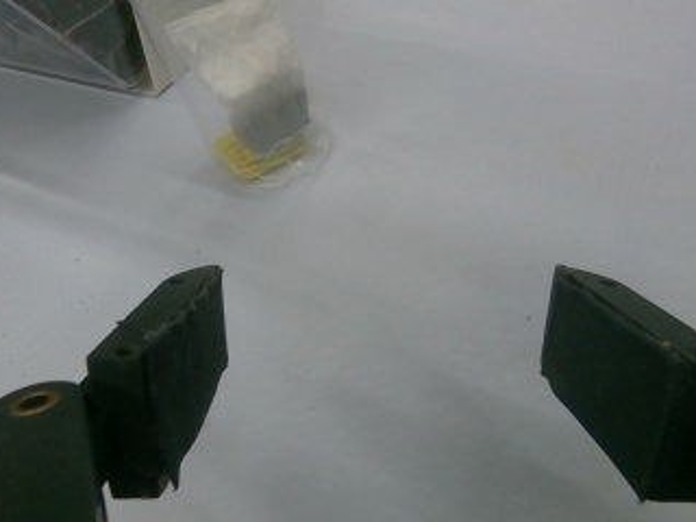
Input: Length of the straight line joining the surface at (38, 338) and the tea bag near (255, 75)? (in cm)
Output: Roughly 11.2 centimeters
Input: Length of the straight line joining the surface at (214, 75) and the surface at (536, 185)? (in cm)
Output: Roughly 11.7 centimeters
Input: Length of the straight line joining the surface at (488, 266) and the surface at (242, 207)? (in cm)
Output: Roughly 9.0 centimeters
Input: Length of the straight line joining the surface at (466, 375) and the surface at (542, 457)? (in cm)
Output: Roughly 2.7 centimeters
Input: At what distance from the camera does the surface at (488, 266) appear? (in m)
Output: Roughly 0.152 meters
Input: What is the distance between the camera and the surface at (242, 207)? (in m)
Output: Roughly 0.175 meters
